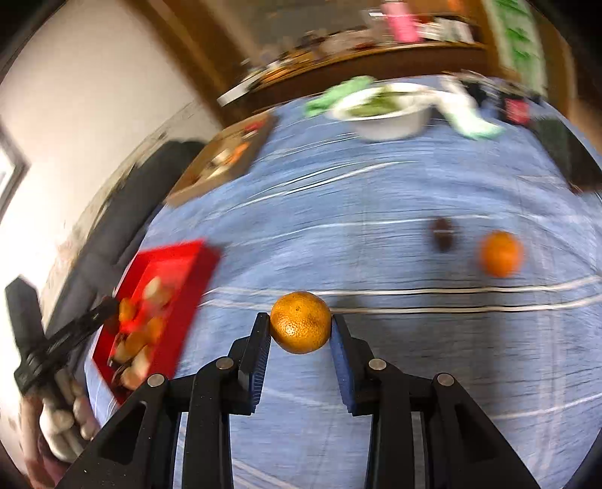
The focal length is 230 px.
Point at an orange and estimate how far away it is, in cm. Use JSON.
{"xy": [300, 322], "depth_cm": 10.7}
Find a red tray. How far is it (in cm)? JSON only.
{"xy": [188, 271], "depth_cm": 24.0}
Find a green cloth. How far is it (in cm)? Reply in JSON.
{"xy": [339, 92], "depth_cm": 41.1}
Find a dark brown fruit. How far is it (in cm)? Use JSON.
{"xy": [443, 234], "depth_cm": 14.3}
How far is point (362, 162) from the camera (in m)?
0.26
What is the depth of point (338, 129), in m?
0.35
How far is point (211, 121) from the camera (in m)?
1.39
